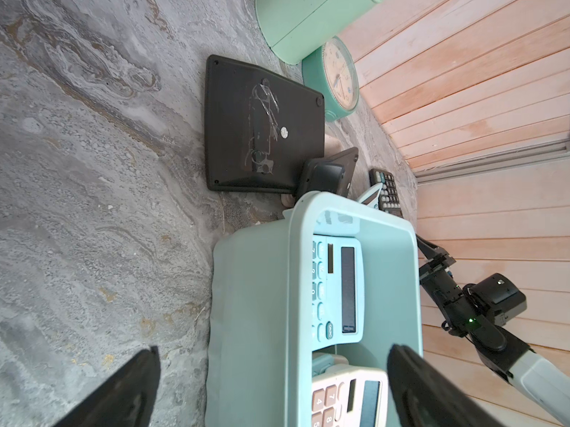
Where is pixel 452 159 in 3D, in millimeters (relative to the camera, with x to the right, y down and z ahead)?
(504, -151, 761)

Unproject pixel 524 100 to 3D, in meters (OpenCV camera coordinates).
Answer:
(0.522, -0.231, 0.561)

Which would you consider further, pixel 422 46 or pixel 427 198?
pixel 427 198

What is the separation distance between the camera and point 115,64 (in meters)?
0.205

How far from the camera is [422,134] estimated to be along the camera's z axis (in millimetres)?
692

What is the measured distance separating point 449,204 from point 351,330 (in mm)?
663

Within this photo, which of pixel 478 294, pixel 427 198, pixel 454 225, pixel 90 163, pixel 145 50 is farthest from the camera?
pixel 427 198

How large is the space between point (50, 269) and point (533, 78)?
2.655 ft

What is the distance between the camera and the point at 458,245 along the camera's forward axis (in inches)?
28.45

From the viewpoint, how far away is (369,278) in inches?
12.10

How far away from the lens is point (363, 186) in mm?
524

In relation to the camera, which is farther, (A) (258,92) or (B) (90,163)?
(A) (258,92)

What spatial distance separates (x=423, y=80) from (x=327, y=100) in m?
0.305

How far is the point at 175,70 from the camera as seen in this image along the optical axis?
0.243 m

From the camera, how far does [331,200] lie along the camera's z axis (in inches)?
6.43

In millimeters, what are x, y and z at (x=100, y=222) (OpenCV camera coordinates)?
(-148, 7, 186)

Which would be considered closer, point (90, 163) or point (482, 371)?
point (90, 163)

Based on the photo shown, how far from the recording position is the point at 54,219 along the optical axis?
0.166 meters

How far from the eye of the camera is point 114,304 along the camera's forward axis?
0.187m

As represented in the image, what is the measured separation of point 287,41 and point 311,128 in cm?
12.3

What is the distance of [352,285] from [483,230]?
61.7 centimetres

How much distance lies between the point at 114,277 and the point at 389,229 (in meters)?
0.258

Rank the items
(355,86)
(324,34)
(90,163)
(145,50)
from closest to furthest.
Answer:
(90,163)
(145,50)
(324,34)
(355,86)
